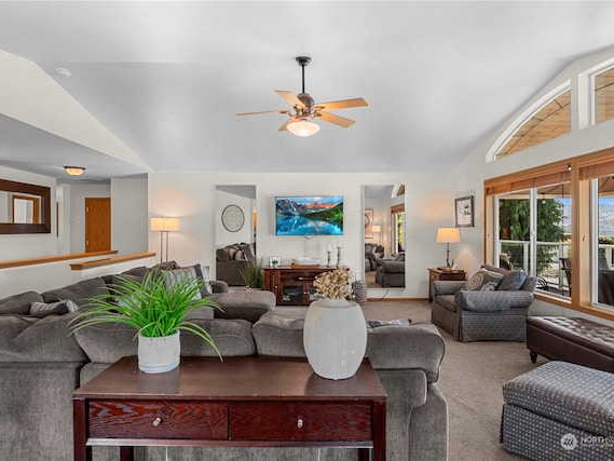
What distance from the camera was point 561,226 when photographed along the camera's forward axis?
443cm

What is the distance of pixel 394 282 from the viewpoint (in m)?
6.89

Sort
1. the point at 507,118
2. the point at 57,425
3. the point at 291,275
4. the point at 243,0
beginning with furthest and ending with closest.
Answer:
the point at 291,275
the point at 507,118
the point at 243,0
the point at 57,425

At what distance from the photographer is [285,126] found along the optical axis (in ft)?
11.3

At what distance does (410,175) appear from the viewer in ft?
21.8

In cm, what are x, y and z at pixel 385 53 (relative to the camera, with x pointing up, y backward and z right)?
(154, -323, 68)

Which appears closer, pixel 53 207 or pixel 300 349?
pixel 300 349

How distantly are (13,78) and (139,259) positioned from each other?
9.74ft

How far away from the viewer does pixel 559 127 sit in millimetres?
4285

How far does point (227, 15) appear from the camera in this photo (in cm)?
257

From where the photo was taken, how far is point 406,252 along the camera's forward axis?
6657mm

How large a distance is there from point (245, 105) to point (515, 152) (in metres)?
3.57

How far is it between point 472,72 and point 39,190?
6934mm

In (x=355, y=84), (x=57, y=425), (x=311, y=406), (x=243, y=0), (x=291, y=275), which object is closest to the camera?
(x=311, y=406)

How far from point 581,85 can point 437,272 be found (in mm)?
3160

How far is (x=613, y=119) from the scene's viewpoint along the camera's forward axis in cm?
349

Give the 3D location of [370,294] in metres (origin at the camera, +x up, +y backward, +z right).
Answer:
(-1.17, -6.76, 1.16)

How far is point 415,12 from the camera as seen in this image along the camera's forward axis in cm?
258

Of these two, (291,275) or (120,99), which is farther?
(291,275)

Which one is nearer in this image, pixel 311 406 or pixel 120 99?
pixel 311 406

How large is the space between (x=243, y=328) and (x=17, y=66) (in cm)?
339

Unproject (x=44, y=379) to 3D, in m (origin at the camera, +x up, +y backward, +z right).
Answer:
(-0.69, -1.66, -1.21)

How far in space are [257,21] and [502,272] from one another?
3.96m
